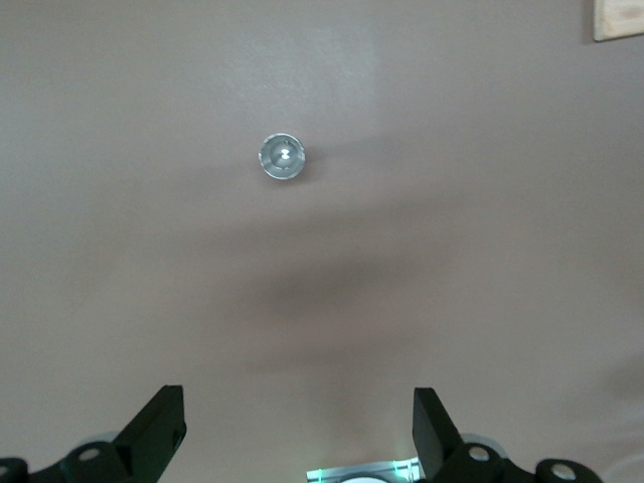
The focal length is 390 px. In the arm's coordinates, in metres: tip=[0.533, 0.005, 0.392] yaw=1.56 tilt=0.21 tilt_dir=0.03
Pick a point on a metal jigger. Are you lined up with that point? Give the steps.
Metal jigger: pixel (283, 157)
Where the gripper would land: (314, 205)
Error right in the picture ~ -0.037 m
Error up in the picture ~ 0.069 m
Picture right, in the arm's axes = (cos(yaw), sin(yaw)) = (cos(1.56), sin(1.56)) = (0.011, 1.000)
Picture up, in the arm's axes = (-sin(yaw), cos(yaw)) = (-1.000, 0.011)
Move = error right * picture right + error up * picture up = -0.037 * (0.011, 1.000) + 0.069 * (-1.000, 0.011) = (-0.069, -0.036) m
New position = tip + move = (0.533, 0.005) + (-0.069, -0.036) = (0.464, -0.031) m
Length of the move = sqrt((-0.069)**2 + (-0.036)**2) = 0.078 m
Lined up (within 0.02 m)? 0.078 >= 0.02, so no
